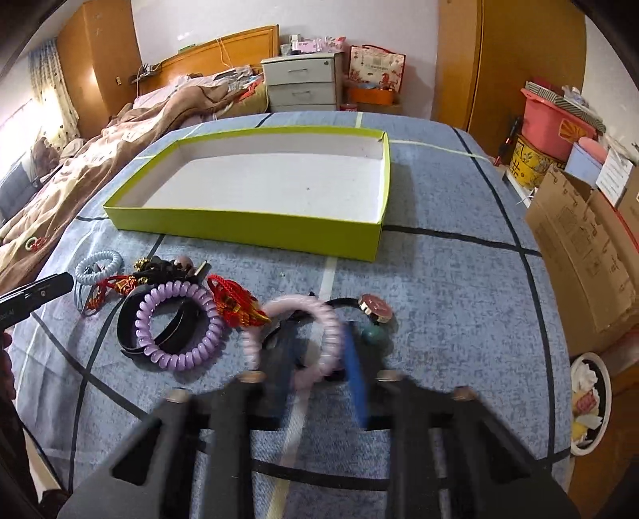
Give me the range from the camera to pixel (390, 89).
The camera sees pixel (390, 89) at a depth of 119.5 centimeters.
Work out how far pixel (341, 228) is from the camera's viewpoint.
Pixel (341, 228) has a depth from the camera of 13.9 centimeters.
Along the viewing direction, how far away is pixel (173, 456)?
The estimated depth of pixel (173, 456) from the camera is 4.1 centimeters.
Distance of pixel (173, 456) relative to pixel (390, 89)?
A straight line from pixel (390, 89) to pixel (173, 456) would be 171.9 centimeters long.
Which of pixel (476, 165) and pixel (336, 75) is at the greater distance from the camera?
Of the pair pixel (476, 165) and pixel (336, 75), the one farther out is pixel (336, 75).
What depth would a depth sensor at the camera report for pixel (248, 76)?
The distance between the lens and pixel (248, 76) is 117.5 centimeters.
